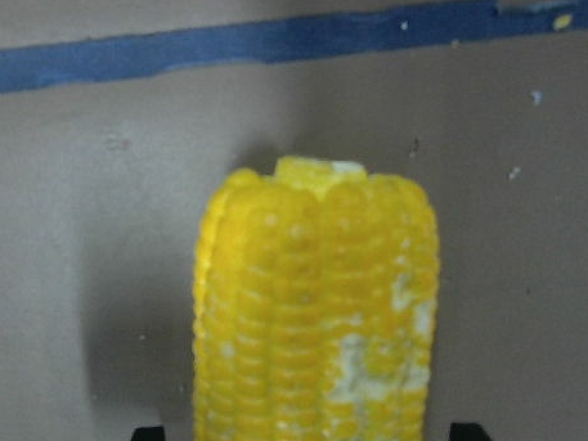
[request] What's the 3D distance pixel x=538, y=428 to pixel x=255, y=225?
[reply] 11.0 cm
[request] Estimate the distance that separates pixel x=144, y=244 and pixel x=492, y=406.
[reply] 10.5 cm
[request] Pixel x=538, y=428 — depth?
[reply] 17.0 cm
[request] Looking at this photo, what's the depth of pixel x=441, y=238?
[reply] 15.6 cm
